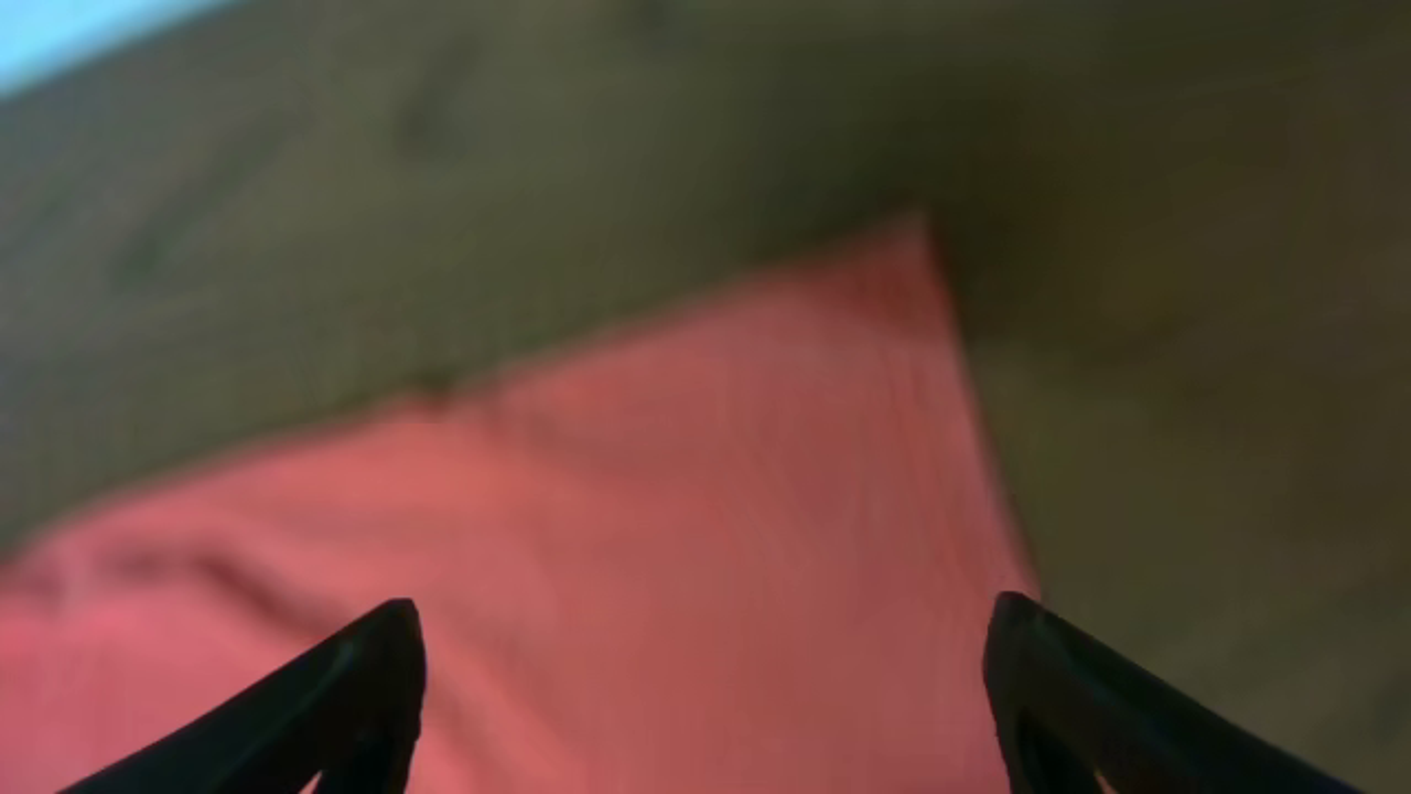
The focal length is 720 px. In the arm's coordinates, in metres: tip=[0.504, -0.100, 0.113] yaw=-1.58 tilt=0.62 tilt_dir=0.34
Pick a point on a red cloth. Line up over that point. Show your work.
Red cloth: at (684, 528)
Where the gripper would land: (799, 571)
Error right in the picture ≈ -0.035 m
Error up in the picture ≈ 0.013 m
Picture right, in the arm's axes = (cos(yaw), sin(yaw)) = (cos(-1.58), sin(-1.58)) = (-0.009, -1.000)
Picture up, in the arm's axes = (-sin(yaw), cos(yaw)) = (1.000, -0.009)
Move = error right * picture right + error up * picture up = -0.035 * (-0.009, -1.000) + 0.013 * (1.000, -0.009) = (0.013, 0.035) m
New position = tip + move = (0.504, -0.100) + (0.013, 0.035) = (0.517, -0.065) m
Length of the move = sqrt(0.013^2 + 0.035^2) = 0.037 m
Lined up already (within 0.02 m)? 0.037 >= 0.02, so no
